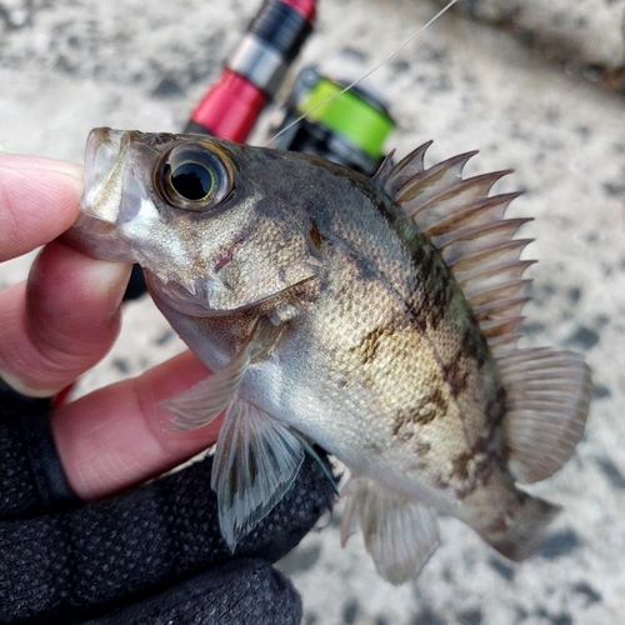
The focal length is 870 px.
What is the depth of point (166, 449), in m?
0.33
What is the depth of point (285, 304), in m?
0.27
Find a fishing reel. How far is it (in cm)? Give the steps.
Pixel: (334, 121)
Opposite edges: (285, 101), (384, 141)
Size in pixels = sqrt((384 - 285)^2 + (141 - 101)^2) = 107 px
Real size: about 4.6 cm
Depth = focal length * real size / size in pixels = 870 * 4.6 / 107 = 37.4 cm
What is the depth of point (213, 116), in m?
0.38
